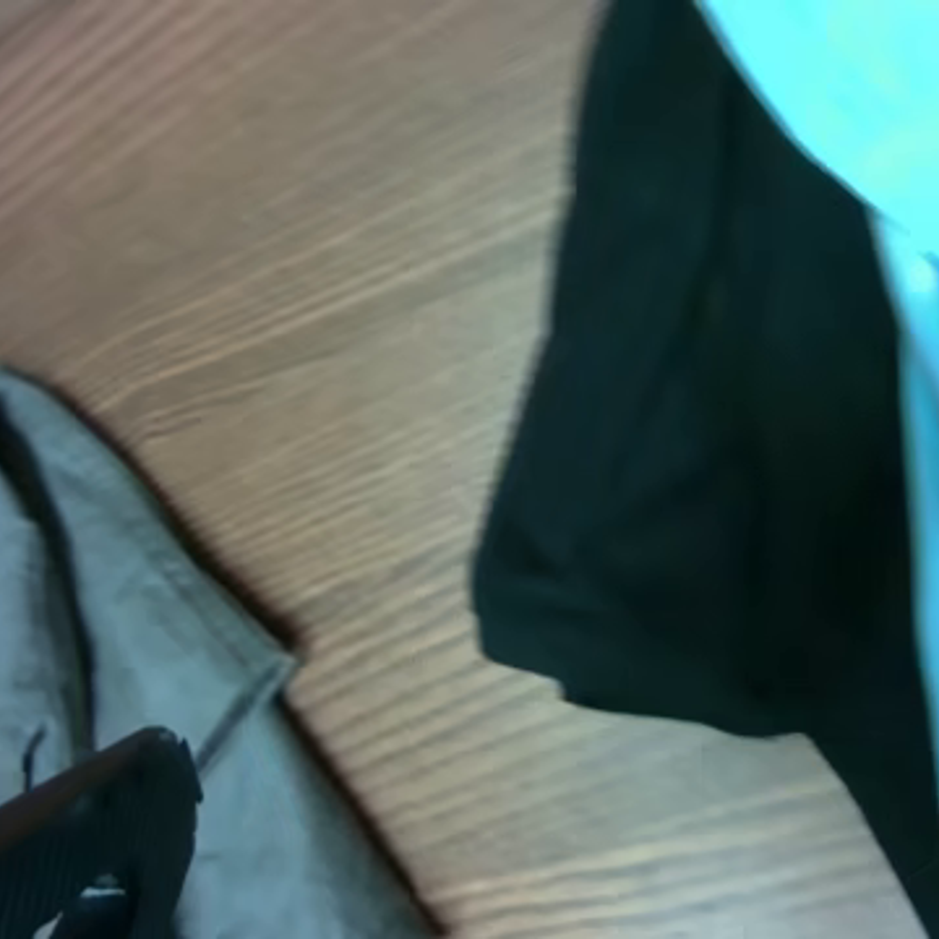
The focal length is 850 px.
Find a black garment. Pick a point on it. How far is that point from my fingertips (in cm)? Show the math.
Where the fingertips would meet: pixel (567, 776), depth ≈ 9.5 cm
Black garment: pixel (689, 577), depth ≈ 26.7 cm
Ahead = object depth - fingertip depth = 26.7 - 9.5 = 17.2 cm
Right of the fingertips ≈ 3.8 cm
Down from the fingertips ≈ 0.0 cm
Straight-line distance = √(ahead² + right² + down²) = √(17.2² + 3.8² + 0.0²) = 17.6 cm
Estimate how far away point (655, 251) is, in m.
0.260
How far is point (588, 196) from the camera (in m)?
0.269
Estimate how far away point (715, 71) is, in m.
0.251
